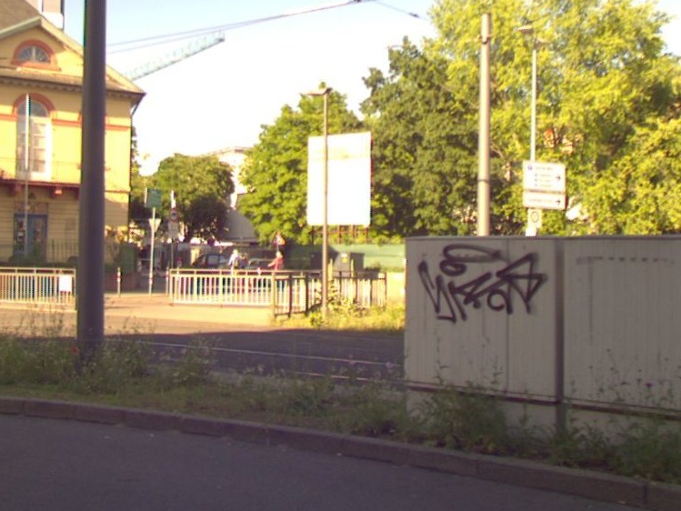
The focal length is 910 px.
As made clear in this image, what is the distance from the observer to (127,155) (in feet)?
137

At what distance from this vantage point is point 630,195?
72873 mm

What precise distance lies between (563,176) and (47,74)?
22286 millimetres

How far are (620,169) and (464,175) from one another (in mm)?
13649

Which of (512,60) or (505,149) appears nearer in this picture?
(512,60)

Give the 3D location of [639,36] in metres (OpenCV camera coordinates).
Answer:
(19.88, -14.25, 62.63)

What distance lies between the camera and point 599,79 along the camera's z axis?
203 ft

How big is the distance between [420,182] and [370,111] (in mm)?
7320

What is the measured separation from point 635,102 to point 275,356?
6753 centimetres

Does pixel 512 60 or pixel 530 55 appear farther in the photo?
pixel 512 60

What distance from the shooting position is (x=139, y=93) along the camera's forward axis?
4165 centimetres

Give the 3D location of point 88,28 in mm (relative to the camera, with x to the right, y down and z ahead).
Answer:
(-2670, -2332, 9334)

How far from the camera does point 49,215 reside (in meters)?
39.4

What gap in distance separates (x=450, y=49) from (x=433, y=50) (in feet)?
4.06

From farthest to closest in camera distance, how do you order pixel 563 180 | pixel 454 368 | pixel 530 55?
1. pixel 530 55
2. pixel 563 180
3. pixel 454 368

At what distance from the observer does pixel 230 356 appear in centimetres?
1056

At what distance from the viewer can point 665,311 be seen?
5765 millimetres

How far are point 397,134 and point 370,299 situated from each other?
4590cm

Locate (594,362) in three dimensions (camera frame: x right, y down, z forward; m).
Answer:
(1.82, 0.74, 6.80)

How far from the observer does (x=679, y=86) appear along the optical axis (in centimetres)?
6377

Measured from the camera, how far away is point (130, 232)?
38.2 metres

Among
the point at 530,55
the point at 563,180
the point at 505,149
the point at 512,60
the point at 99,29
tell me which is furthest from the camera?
the point at 505,149

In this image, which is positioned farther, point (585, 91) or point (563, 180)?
point (585, 91)
